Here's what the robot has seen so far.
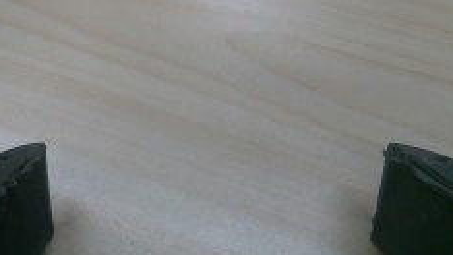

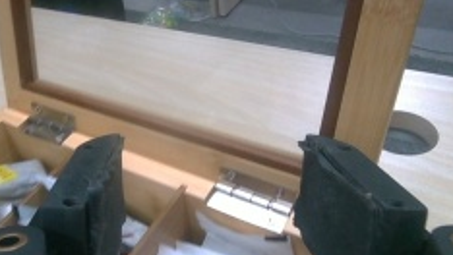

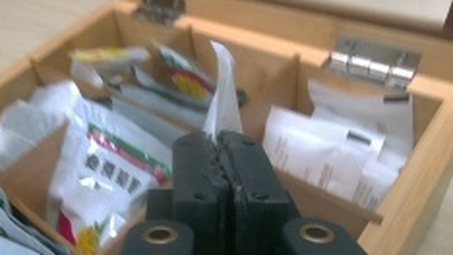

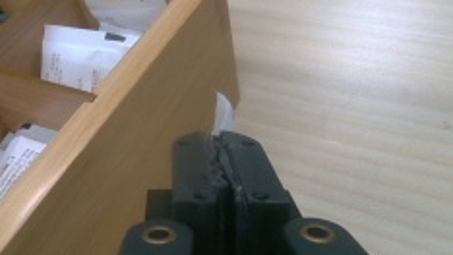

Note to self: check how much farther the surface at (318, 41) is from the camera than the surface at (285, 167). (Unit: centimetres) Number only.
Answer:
5.8
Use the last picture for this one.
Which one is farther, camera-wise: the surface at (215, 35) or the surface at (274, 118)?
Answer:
surface at (274, 118)
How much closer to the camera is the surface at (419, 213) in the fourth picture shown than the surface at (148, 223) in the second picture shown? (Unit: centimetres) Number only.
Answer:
5.4
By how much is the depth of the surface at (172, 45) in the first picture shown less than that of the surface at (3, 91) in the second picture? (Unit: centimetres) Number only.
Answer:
27.7
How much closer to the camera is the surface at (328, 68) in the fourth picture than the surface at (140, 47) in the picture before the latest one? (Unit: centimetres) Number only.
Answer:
3.7
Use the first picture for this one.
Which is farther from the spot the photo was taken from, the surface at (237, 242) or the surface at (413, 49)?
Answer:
surface at (413, 49)
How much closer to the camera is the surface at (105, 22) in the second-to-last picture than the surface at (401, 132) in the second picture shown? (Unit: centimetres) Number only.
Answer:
7.8
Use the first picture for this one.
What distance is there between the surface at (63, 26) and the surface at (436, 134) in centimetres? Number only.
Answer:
11.9
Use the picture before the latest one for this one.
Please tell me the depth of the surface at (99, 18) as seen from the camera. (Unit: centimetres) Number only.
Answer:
27.4
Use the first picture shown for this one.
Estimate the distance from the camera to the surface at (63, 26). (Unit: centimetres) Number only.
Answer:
13.3
